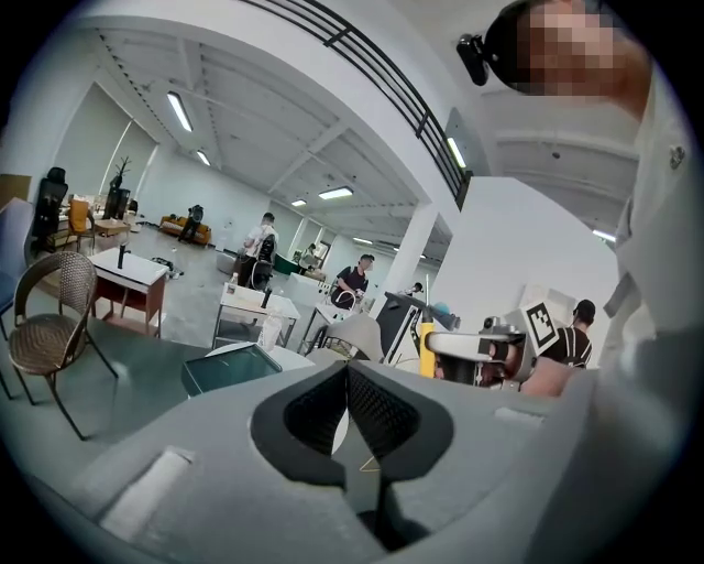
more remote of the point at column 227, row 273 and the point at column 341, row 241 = point at column 341, row 241
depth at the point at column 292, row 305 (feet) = 5
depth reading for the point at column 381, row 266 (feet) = 17
